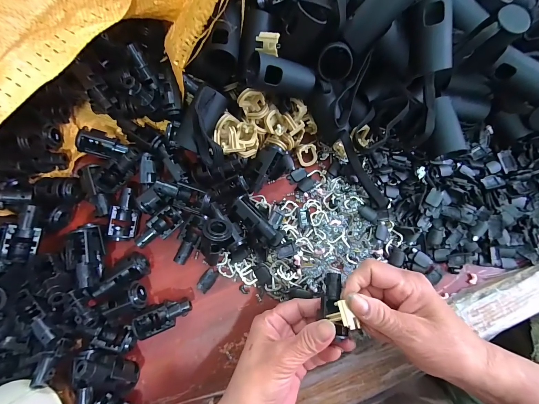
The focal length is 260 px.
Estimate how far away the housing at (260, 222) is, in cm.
26.8
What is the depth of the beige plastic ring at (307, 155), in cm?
29.5
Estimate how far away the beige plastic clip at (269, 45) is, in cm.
24.0
